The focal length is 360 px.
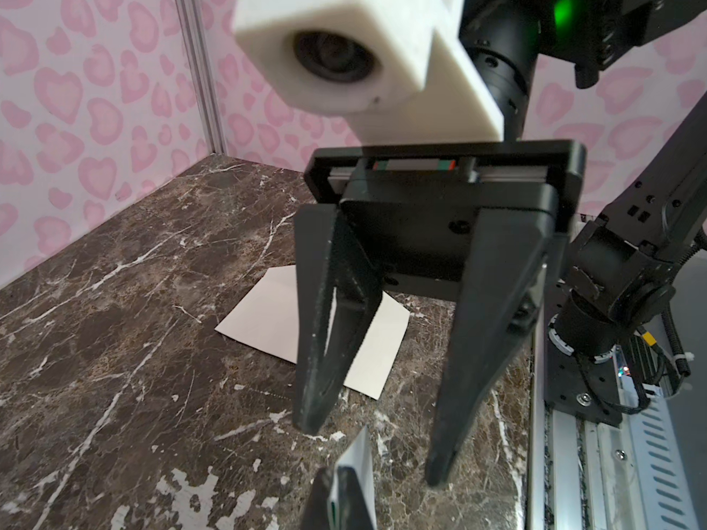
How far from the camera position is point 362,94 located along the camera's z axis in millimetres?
82

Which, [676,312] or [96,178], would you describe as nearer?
[676,312]

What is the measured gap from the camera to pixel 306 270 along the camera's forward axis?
132 millimetres

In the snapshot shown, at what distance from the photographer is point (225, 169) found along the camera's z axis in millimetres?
784

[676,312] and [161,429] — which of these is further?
[676,312]

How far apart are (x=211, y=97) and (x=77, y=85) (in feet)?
0.936

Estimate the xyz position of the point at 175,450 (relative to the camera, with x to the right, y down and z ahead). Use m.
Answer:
(-0.175, 0.170, 0.337)

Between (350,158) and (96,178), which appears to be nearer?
(350,158)

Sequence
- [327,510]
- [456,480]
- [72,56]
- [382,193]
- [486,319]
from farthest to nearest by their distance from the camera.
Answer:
[72,56]
[456,480]
[382,193]
[486,319]
[327,510]

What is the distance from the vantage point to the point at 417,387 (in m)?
0.402

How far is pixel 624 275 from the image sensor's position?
0.350 meters

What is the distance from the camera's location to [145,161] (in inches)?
28.06

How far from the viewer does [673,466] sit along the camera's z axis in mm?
349

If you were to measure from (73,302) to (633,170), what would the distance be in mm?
876

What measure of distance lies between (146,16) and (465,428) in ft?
2.730

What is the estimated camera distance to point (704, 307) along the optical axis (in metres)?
0.507

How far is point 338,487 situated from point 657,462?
16.42 inches

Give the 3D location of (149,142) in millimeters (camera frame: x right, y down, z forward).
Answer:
(-413, -228, 715)

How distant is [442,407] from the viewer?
0.106m

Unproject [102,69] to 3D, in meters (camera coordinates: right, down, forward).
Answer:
(-0.427, -0.309, 0.601)

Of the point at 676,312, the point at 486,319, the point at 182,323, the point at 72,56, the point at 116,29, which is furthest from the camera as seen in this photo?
the point at 116,29

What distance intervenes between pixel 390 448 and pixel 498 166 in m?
0.301

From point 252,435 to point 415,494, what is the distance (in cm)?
16.3
